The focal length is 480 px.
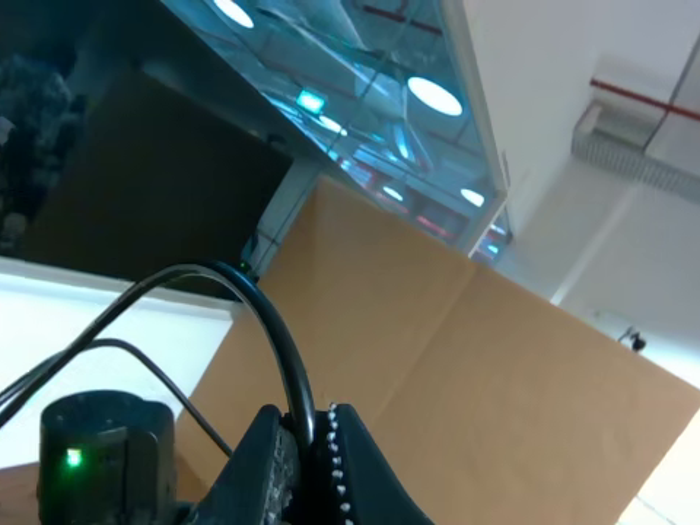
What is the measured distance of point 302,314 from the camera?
41.43 inches

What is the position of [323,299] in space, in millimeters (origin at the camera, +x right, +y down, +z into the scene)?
(-62, 81, 1039)

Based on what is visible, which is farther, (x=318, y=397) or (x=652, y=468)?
(x=318, y=397)

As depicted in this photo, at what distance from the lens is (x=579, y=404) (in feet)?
2.749

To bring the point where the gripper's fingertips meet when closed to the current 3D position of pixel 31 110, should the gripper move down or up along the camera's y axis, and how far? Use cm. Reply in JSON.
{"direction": "up", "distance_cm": 28.3}

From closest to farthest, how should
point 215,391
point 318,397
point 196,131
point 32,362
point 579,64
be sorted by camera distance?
point 32,362
point 196,131
point 318,397
point 215,391
point 579,64

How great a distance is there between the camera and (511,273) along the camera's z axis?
11.533ft

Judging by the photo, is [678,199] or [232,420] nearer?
[232,420]

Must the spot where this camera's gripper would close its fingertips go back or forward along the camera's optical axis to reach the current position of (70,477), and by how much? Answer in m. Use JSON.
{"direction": "forward", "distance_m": 0.130}

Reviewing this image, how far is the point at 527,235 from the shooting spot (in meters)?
3.513

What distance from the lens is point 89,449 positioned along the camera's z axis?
0.749 feet

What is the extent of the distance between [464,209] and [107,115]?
86.15 inches

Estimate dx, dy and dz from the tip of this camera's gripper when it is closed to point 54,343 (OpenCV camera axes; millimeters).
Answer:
(-476, 99, 640)

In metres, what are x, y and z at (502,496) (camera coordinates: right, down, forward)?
(0.268, 0.416, 0.863)

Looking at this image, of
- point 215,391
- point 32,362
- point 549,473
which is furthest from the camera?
point 215,391

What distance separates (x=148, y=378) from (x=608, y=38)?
8.844 ft

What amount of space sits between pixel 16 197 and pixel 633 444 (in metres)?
1.094

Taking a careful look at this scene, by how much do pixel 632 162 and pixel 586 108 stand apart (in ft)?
1.561

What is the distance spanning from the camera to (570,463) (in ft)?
2.724

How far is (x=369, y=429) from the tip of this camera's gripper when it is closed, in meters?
0.922

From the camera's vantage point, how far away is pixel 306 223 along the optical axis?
1.079 meters

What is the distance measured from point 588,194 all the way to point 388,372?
9.737 feet

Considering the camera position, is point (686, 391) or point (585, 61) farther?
point (585, 61)

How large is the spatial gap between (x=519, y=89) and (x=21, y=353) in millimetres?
1816

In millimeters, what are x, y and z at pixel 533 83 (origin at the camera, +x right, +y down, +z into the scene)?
(720, -710, 1944)

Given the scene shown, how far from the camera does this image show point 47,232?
0.774m

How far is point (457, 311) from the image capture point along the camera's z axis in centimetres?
93.7
